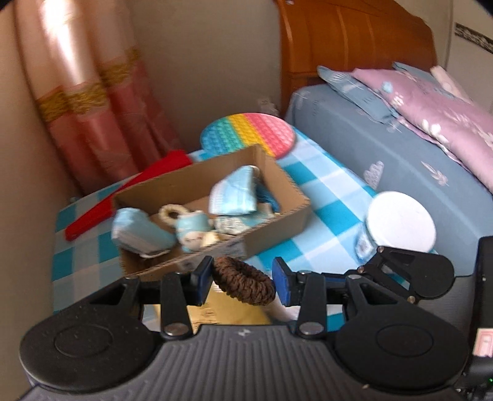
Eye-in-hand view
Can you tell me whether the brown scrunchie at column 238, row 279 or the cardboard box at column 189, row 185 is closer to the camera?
the brown scrunchie

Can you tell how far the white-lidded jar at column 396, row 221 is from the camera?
about 22.9 cm

